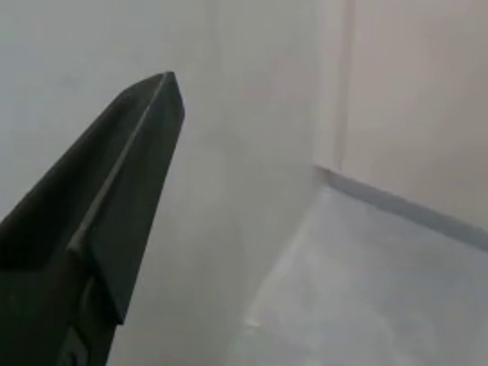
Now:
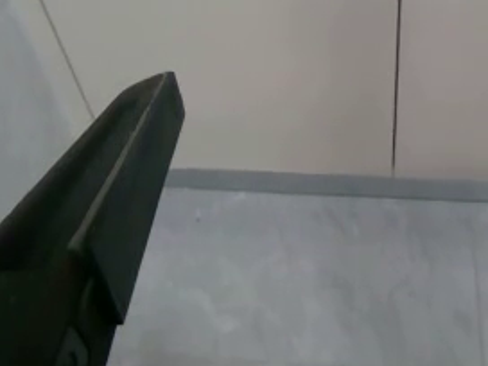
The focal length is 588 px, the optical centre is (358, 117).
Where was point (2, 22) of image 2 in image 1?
[313, 32]
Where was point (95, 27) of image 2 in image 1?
[389, 57]
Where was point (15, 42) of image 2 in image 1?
[314, 51]
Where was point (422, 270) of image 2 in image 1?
out of view
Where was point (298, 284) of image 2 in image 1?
[482, 343]
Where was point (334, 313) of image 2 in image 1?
out of view
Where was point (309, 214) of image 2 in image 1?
out of view
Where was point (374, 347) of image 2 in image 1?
out of view
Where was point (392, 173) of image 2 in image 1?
out of view
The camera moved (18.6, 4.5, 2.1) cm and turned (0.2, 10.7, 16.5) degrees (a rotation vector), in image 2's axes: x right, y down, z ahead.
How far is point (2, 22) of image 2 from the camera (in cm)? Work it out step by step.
In image 1: (313, 32)
Lens distortion: too large to triangulate
Estimated depth ≈ 62.3 cm
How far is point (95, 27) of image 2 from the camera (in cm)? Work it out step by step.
In image 1: (389, 57)
Lens distortion: small
Corrected for the turn = (389, 57) rotated by (-0.2, -10.7, -16.5) degrees = (262, 68)
Shift in x = 262 - 95 = 167 px
Pixels from centre = 262 - 358 = -96 px
Depth = (focal length * move right - pixels from centre * move ahead) / shift = (588 * 18.6 - (-96) * 2.1) / 167 = (10936.8 - (-201.6)) / 167 = 11138.4 / 167 = 66.7 cm
